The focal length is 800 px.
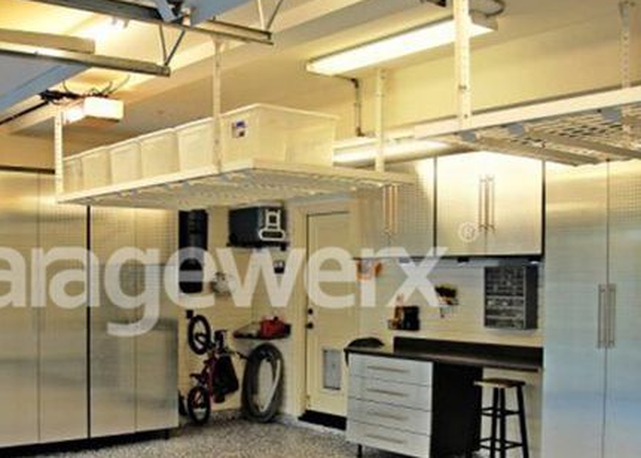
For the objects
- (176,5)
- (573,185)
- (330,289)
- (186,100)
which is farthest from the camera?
(330,289)

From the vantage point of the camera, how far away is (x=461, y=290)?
6.45 metres

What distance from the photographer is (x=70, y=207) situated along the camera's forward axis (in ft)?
22.2

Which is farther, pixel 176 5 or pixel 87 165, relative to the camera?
pixel 87 165

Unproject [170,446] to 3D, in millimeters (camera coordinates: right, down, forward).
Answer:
(-1318, 1913, 6920)

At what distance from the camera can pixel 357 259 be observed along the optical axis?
7.17m

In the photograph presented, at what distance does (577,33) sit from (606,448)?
2510 millimetres

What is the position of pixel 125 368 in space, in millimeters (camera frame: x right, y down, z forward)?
(-1747, 1247, 7072)

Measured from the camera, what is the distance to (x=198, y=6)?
2750 millimetres

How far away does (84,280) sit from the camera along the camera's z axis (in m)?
6.85

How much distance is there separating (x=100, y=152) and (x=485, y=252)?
288cm

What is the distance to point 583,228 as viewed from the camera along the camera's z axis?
5.11 m

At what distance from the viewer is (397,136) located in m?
5.69

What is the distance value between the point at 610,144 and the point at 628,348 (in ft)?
4.50

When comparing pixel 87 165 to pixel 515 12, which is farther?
pixel 87 165

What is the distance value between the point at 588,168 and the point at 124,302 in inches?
161

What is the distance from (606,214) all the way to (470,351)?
1.72 metres

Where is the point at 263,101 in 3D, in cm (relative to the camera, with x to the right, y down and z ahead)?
(-46, -102, 647)

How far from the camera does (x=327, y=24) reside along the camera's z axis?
13.6ft

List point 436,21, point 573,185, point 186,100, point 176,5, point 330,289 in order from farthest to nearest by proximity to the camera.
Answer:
point 330,289, point 186,100, point 573,185, point 436,21, point 176,5

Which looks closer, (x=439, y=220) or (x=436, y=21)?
(x=436, y=21)

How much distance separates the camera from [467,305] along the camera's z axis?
6.40 m

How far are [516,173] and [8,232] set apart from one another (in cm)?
403
